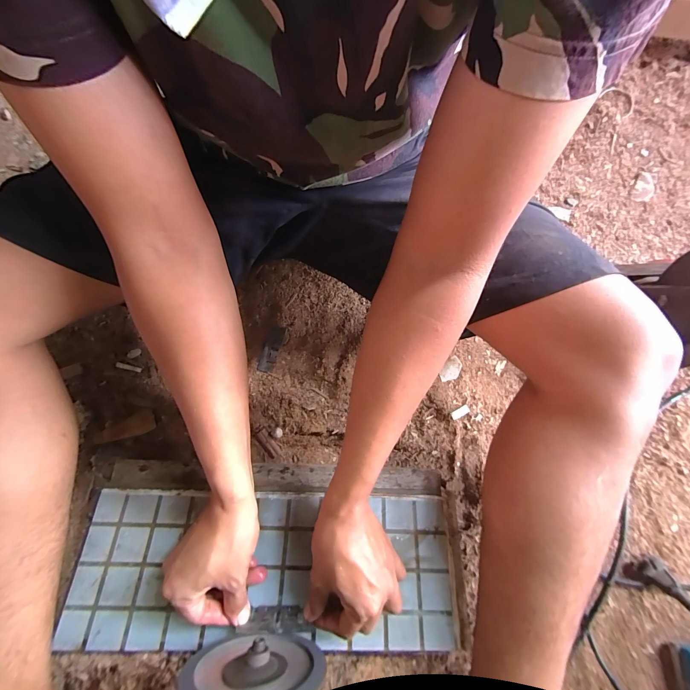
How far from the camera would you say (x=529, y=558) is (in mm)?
286

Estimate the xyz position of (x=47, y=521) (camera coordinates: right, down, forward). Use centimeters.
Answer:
(-30.6, 18.1, 30.4)

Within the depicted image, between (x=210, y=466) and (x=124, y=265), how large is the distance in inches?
7.79

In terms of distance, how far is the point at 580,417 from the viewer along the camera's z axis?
0.29 meters

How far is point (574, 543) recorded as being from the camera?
27.6cm

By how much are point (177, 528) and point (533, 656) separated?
0.40 m

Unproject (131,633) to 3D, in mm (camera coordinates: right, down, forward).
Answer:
(-233, 315, 323)

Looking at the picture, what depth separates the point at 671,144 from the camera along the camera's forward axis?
716 mm

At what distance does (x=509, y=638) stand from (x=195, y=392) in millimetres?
388

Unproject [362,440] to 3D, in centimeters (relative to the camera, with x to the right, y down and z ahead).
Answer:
(1.7, 9.1, 28.4)

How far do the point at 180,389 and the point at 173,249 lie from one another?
0.419 feet

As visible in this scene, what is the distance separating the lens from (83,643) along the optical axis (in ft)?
1.05

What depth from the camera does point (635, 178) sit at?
2.247ft

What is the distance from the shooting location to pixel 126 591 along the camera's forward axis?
1.115 feet

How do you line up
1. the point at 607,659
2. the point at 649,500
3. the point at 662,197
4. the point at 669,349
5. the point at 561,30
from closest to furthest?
1. the point at 561,30
2. the point at 669,349
3. the point at 607,659
4. the point at 649,500
5. the point at 662,197

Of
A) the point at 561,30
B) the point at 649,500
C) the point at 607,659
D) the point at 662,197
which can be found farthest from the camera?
the point at 662,197

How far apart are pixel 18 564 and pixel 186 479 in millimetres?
153

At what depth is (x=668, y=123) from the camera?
2.416 ft

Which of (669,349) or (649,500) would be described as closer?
(669,349)

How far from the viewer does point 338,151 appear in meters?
0.24

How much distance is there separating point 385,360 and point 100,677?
477 mm

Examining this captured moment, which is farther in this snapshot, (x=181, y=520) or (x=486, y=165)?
(x=181, y=520)

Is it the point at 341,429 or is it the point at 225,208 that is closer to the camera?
the point at 225,208
